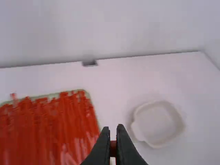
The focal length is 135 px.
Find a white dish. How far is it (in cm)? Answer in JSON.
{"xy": [156, 122], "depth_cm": 49.1}
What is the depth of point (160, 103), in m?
0.518
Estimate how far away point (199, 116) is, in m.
0.572
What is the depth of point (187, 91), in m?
0.636
